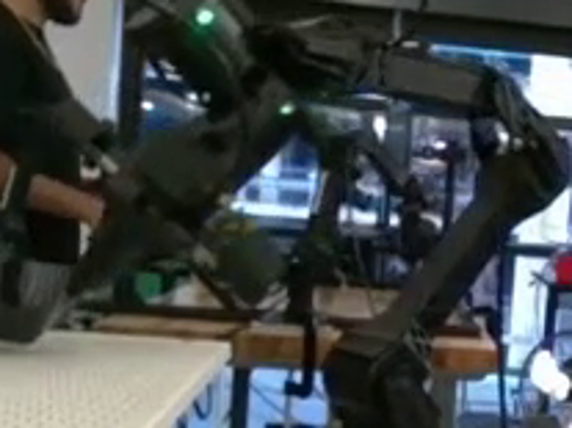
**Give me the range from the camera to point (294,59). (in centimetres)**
It's 67.9 centimetres away.

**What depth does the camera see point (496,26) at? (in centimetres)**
It's 459.8 centimetres away.

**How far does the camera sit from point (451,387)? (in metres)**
Somewhere near 1.668 metres.

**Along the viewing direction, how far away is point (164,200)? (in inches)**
Roughly 25.6 inches.

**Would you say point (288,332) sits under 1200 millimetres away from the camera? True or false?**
false

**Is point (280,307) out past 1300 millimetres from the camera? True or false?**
true

